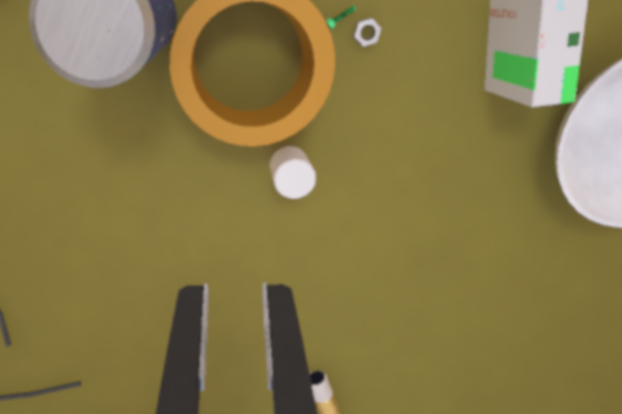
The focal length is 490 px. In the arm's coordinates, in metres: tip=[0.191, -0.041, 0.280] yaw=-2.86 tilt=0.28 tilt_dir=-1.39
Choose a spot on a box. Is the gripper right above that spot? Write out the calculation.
Box: at (535, 44)
Where the gripper would land: (223, 98)
Offset right in the picture ≈ 0.188 m
Offset up in the picture ≈ 0.041 m
Picture right, in the arm's axes = (cos(yaw), sin(yaw)) = (cos(-2.86), sin(-2.86)) = (-0.961, -0.278)
Picture up, in the arm's axes = (-sin(yaw), cos(yaw)) = (0.278, -0.961)
Move = offset right × picture right + offset up × picture up = 0.188 × (-0.961, -0.278) + 0.041 × (0.278, -0.961) = (-0.169, -0.092) m
Goal = tip + move = (0.191, -0.041) + (-0.169, -0.092) = (0.022, -0.133) m
Distance to move = √((-0.169)² + (-0.092)²) = 0.192 m
Lined up (within 0.02 m)? 0.192 ≥ 0.02, so no
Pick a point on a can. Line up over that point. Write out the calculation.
Can: at (100, 20)
Where the gripper would land: (223, 98)
Offset right in the picture ≈ -0.052 m
Offset up in the picture ≈ 0.060 m
Picture right, in the arm's axes = (cos(yaw), sin(yaw)) = (cos(-2.86), sin(-2.86)) = (-0.961, -0.278)
Picture up, in the arm's axes = (-sin(yaw), cos(yaw)) = (0.278, -0.961)
Move = offset right × picture right + offset up × picture up = -0.052 × (-0.961, -0.278) + 0.060 × (0.278, -0.961) = (0.067, -0.043) m
Goal = tip + move = (0.191, -0.041) + (0.067, -0.043) = (0.258, -0.084) m
Distance to move = √(0.067² + (-0.043)²) = 0.080 m
Lined up to begin with (within 0.02 m)? 0.080 ≥ 0.02, so no
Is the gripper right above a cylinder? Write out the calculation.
Cylinder: at (292, 172)
Where the gripper would land: (223, 98)
Offset right in the picture ≈ 0.047 m
Offset up in the picture ≈ -0.047 m
Picture right, in the arm's axes = (cos(yaw), sin(yaw)) = (cos(-2.86), sin(-2.86)) = (-0.961, -0.278)
Picture up, in the arm's axes = (-sin(yaw), cos(yaw)) = (0.278, -0.961)
Move = offset right × picture right + offset up × picture up = 0.047 × (-0.961, -0.278) + (-0.047) × (0.278, -0.961) = (-0.058, 0.032) m
Goal = tip + move = (0.191, -0.041) + (-0.058, 0.032) = (0.133, -0.009) m
Distance to move = √((-0.058)² + 0.032²) = 0.066 m
Lined up (within 0.02 m)? 0.066 ≥ 0.02, so no
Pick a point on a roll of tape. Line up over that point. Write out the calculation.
Roll of tape: at (286, 107)
Where the gripper would land: (223, 98)
Offset right in the picture ≈ 0.042 m
Offset up in the picture ≈ -0.002 m
Picture right, in the arm's axes = (cos(yaw), sin(yaw)) = (cos(-2.86), sin(-2.86)) = (-0.961, -0.278)
Picture up, in the arm's axes = (-sin(yaw), cos(yaw)) = (0.278, -0.961)
Move = offset right × picture right + offset up × picture up = 0.042 × (-0.961, -0.278) + (-0.002) × (0.278, -0.961) = (-0.041, -0.010) m
Goal = tip + move = (0.191, -0.041) + (-0.041, -0.010) = (0.150, -0.051) m
Distance to move = √((-0.041)² + (-0.010)²) = 0.042 m
Lined up to begin with (within 0.02 m)? 0.042 ≥ 0.02, so no
